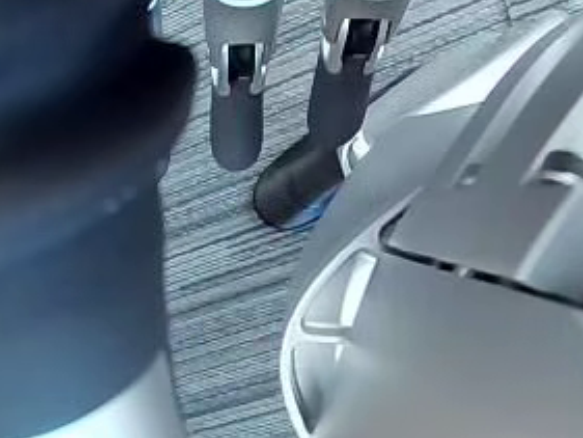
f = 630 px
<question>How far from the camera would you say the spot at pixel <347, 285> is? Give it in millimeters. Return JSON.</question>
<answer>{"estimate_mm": 154}</answer>
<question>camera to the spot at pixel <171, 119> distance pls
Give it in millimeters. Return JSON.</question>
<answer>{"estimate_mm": 54}</answer>
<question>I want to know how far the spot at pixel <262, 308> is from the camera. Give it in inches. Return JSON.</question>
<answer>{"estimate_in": 24.8}</answer>
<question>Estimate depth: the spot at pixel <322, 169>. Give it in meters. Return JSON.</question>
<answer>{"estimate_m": 0.585}</answer>
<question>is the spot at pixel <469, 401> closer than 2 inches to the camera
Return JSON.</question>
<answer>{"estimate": false}</answer>
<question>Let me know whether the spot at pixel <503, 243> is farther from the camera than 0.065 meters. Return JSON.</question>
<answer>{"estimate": true}</answer>
